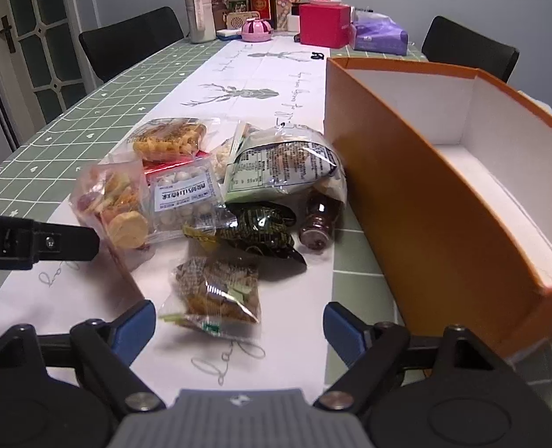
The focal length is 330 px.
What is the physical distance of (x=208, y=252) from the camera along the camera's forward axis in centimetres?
26.7

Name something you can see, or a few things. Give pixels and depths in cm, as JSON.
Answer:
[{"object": "dark green packet", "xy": [259, 230], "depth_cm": 24.7}, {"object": "small dark bottle", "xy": [316, 221], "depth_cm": 26.2}, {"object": "orange box", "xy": [422, 204], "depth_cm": 18.4}, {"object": "big grey-green printed bag", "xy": [281, 164], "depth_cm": 26.3}, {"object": "purple pack", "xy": [378, 36], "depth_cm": 74.4}, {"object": "pink box", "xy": [323, 30], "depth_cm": 77.2}]

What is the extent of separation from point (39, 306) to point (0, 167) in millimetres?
361

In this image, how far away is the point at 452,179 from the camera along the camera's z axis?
0.496ft

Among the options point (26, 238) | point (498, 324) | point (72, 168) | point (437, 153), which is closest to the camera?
point (26, 238)

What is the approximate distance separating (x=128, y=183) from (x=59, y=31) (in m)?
1.665

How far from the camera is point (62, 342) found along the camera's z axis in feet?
0.246

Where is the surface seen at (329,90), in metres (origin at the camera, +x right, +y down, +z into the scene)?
(0.057, -0.136, 0.317)

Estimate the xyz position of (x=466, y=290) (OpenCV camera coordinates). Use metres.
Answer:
(0.098, 0.033, 0.146)

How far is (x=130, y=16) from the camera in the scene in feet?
3.512

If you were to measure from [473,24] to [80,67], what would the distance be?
5.715 ft

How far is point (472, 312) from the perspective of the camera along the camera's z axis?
0.461 feet

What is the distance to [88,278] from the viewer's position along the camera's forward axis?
0.243m

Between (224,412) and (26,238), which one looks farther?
(26,238)

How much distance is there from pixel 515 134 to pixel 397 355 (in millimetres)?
354

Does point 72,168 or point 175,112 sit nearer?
point 72,168

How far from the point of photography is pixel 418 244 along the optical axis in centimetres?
19.3

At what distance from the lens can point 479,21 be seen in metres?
0.860
